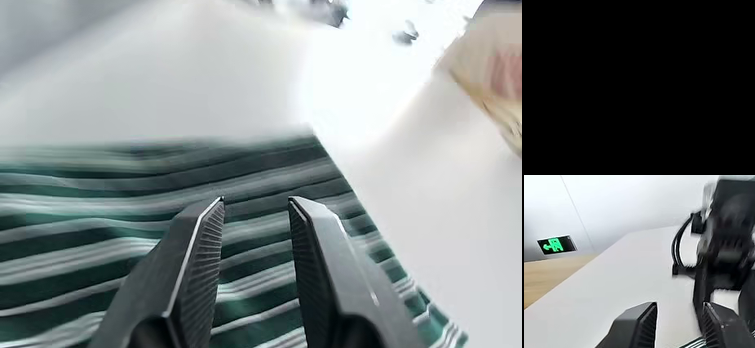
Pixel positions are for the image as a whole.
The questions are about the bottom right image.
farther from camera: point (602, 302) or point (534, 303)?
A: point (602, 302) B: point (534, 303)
B

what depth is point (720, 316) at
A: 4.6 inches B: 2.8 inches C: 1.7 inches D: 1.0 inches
B

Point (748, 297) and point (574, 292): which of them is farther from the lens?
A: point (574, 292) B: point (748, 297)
A

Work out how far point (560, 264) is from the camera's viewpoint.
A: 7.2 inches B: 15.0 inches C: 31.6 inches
C

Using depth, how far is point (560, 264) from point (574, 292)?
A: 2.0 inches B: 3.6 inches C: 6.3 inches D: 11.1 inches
D

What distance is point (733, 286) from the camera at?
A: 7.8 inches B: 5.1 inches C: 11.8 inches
A

